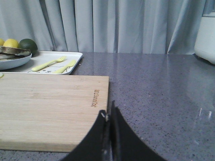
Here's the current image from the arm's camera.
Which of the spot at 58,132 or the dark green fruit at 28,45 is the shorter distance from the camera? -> The spot at 58,132.
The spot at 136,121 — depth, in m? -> 0.280 metres.
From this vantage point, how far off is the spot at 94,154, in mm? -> 65 millimetres.
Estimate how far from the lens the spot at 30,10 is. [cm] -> 71.5 centimetres.
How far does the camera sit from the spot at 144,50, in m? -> 0.754 metres.
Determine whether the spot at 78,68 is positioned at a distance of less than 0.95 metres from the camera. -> Yep.
